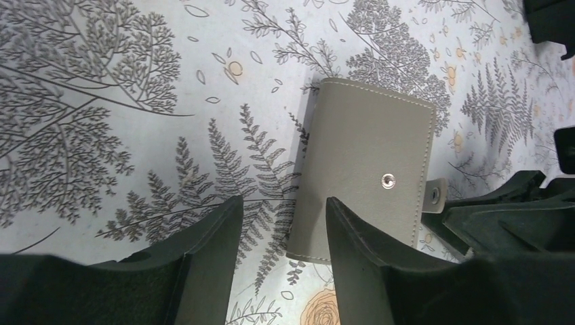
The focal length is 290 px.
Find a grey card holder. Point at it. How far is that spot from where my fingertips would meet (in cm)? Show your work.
Where the fingertips would meet: pixel (284, 202), depth ≈ 14.9 cm
Grey card holder: pixel (366, 162), depth ≈ 16.6 cm
Forward = object depth - fingertip depth = 16.6 - 14.9 = 1.7 cm
Right of the fingertips ≈ 4.6 cm
Down from the fingertips ≈ -2.0 cm
Straight-line distance = √(forward² + right² + down²) = √(1.7² + 4.6² + (-2.0)²) = 5.3 cm
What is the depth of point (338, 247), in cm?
11.4
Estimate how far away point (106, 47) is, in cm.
12.2
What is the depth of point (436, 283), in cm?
4.4
